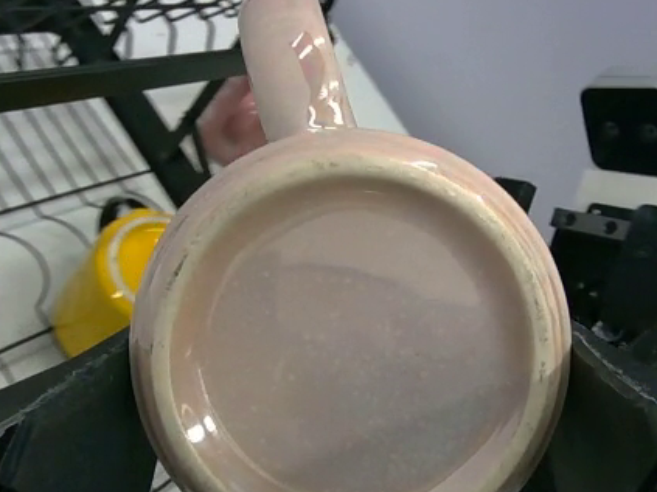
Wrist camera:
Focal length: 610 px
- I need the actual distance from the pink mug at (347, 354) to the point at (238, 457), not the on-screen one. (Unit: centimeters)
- Around 2.8 cm.
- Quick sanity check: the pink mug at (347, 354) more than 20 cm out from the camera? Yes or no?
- No
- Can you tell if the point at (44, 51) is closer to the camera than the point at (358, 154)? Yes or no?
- No
